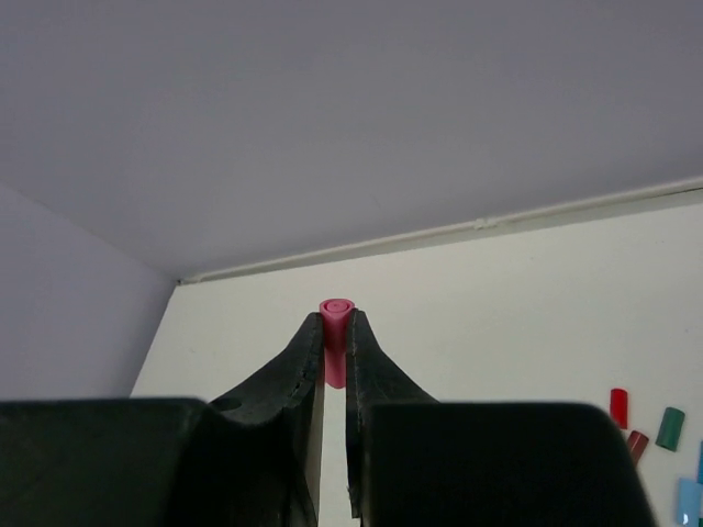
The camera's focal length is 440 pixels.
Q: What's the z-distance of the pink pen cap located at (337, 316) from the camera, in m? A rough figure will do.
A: 0.14 m
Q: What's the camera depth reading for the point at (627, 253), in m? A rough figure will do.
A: 0.41 m
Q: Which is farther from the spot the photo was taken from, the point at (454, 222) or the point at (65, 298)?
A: the point at (65, 298)
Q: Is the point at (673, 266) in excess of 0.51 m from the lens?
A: no
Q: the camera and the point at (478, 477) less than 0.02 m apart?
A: no
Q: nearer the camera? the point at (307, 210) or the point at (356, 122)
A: the point at (356, 122)
